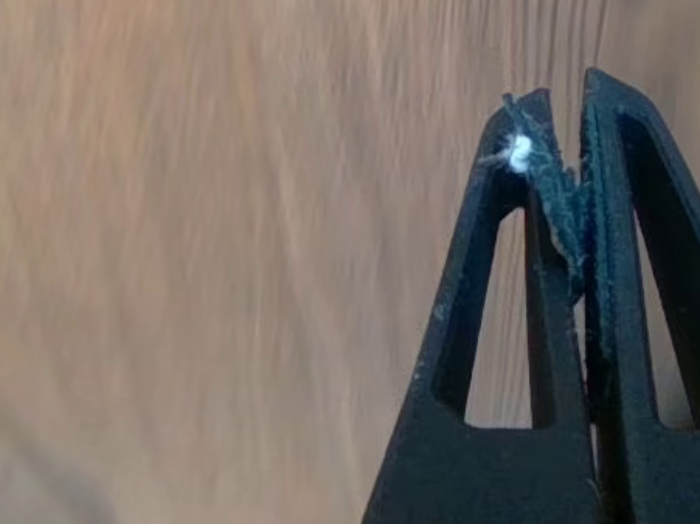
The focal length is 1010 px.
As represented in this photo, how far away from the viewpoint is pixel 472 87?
0.388 meters

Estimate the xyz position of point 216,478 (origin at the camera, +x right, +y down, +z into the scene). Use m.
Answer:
(-0.077, 0.129, 0.634)

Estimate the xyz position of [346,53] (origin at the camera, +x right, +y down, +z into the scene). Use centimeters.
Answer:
(0.0, -7.7, 37.2)

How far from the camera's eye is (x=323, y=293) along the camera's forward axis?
49.0 cm

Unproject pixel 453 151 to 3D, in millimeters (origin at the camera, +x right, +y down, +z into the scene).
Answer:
(44, -46, 416)

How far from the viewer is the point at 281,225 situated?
0.448 m

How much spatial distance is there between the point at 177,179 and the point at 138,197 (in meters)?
0.019

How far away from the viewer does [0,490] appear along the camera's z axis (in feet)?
2.038

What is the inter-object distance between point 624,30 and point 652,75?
29mm

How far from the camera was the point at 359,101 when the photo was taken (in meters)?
0.391

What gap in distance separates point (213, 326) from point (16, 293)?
0.090 meters

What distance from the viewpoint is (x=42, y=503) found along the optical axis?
64.0 centimetres

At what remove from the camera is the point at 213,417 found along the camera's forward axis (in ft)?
1.887

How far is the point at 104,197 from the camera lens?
427 millimetres

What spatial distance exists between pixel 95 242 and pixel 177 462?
0.204 meters

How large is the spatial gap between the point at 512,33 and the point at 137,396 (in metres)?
0.294

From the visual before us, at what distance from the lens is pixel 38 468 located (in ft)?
1.983
